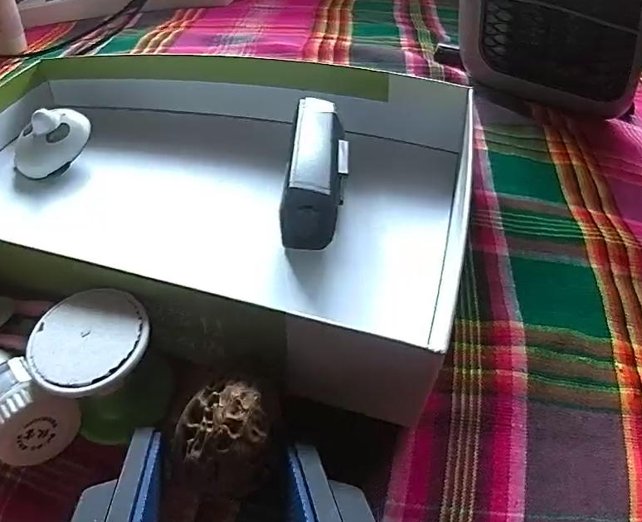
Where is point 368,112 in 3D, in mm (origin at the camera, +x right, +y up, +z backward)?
(24, 69, -234)

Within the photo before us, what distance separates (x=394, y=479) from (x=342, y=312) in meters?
0.06

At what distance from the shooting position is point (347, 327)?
4.50 inches

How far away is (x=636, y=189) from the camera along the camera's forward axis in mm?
230

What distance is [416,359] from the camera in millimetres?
115

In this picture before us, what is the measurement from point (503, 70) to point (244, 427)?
0.851ft

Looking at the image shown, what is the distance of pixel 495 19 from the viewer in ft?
0.85

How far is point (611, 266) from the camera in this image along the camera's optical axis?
7.36 inches

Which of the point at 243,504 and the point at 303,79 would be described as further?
the point at 303,79

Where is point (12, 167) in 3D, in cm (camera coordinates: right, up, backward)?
(-15.7, 5.3, -22.8)

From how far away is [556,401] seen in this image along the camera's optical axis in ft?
0.47

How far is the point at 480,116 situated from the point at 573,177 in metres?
0.06

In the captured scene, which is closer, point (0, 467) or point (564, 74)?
point (0, 467)

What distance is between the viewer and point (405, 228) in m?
0.19

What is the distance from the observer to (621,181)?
234 mm

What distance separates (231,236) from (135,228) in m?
0.04

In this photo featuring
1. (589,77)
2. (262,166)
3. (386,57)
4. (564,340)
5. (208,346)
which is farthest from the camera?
(386,57)

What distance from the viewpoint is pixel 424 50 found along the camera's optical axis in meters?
0.34

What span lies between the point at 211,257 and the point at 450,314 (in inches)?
3.69

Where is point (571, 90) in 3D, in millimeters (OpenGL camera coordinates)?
(151, 102, -265)

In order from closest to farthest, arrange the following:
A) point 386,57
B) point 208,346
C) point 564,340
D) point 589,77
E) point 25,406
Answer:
point 25,406 < point 208,346 < point 564,340 < point 589,77 < point 386,57

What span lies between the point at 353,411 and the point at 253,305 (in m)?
0.04

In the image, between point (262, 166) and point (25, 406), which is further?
point (262, 166)
